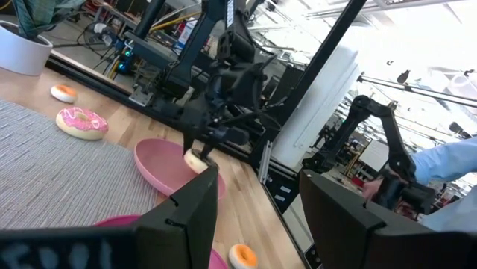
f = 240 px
[request] Is the TCP nearer the orange mini donut at (242,257) or the sprinkled donut at (80,122)?
[reply] orange mini donut
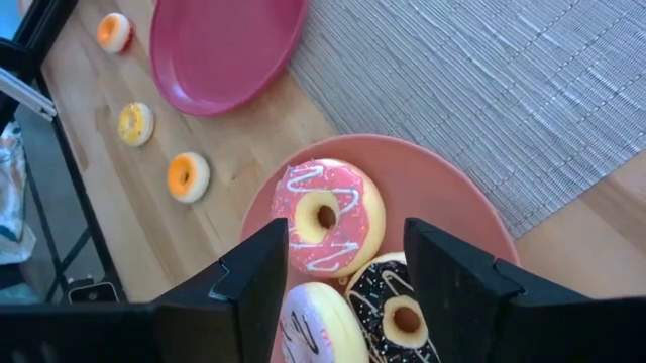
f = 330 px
[request] Is the TCP nearer the red-and-white donut at (335,240) or the plate at (223,40)?
[reply] red-and-white donut
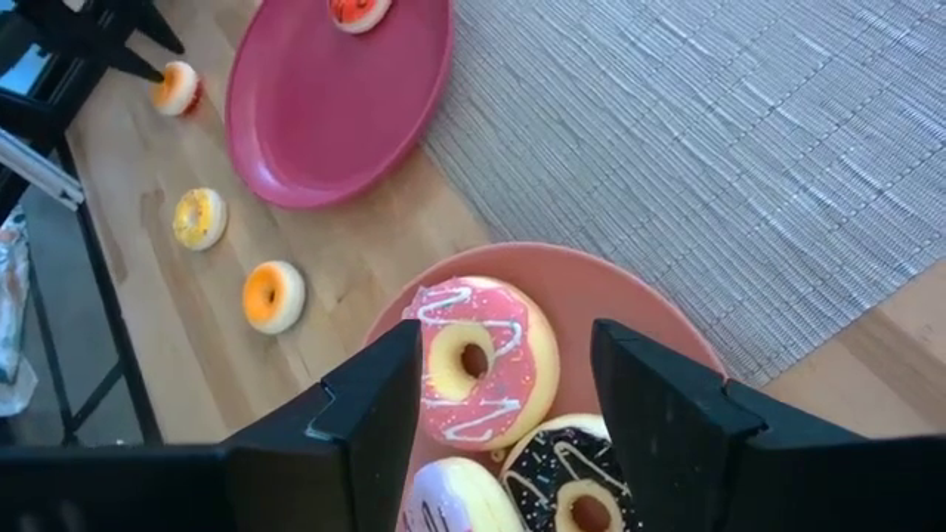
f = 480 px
[request] Is the TCP nearer the red-and-white donut at (475,311) or the plate at (333,90)?
[reply] red-and-white donut
